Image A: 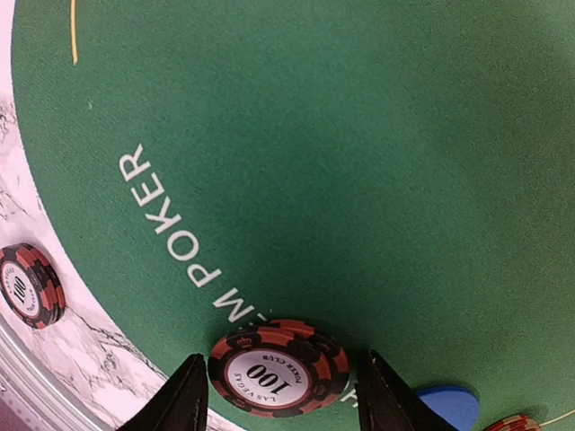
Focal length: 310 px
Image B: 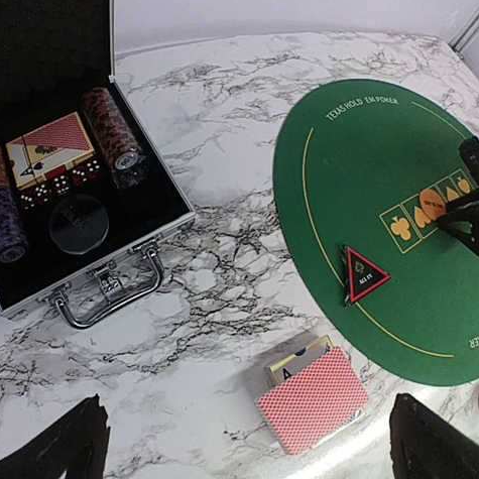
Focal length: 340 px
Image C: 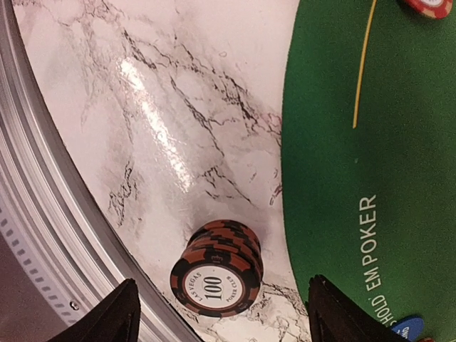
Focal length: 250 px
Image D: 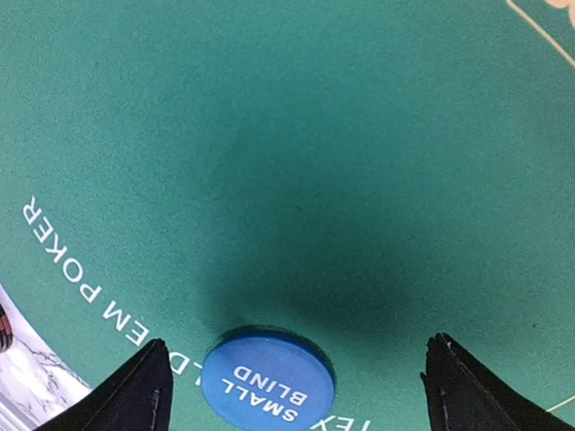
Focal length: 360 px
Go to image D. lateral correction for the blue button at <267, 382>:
Left.
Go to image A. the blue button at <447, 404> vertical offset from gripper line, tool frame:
Down 1.9cm.
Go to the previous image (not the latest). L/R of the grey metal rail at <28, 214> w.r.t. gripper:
Left.
